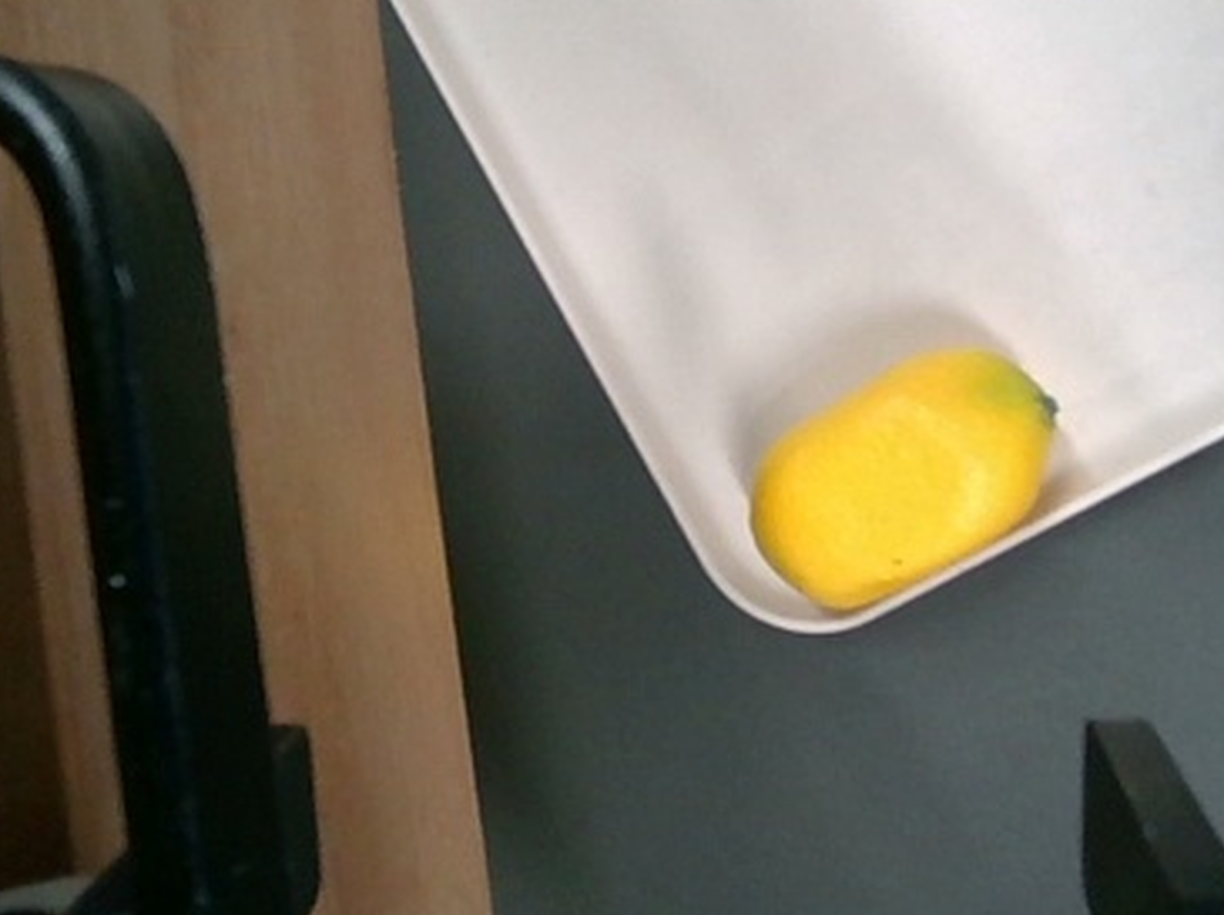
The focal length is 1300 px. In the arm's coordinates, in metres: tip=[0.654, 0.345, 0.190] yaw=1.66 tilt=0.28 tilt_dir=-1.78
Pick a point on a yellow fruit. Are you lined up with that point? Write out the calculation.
Yellow fruit: pixel (893, 484)
Spot straight below the gripper: (913, 489)
Error right in the picture ≈ -0.005 m
Error up in the picture ≈ 0.000 m
Picture right, in the arm's axes = (cos(yaw), sin(yaw)) = (cos(1.66), sin(1.66)) = (-0.089, 0.996)
Picture up, in the arm's axes = (-sin(yaw), cos(yaw)) = (-0.996, -0.089)
Move = error right · picture right + error up · picture up = -0.005 · (-0.089, 0.996) + 0.000 · (-0.996, -0.089) = (0.000, -0.005) m
Goal = tip + move = (0.654, 0.345) + (0.000, -0.005) = (0.654, 0.340) m
Distance to move = √(0.000² + (-0.005)²) = 0.005 m
Lined up (within 0.02 m)? 0.005 < 0.02, so yes
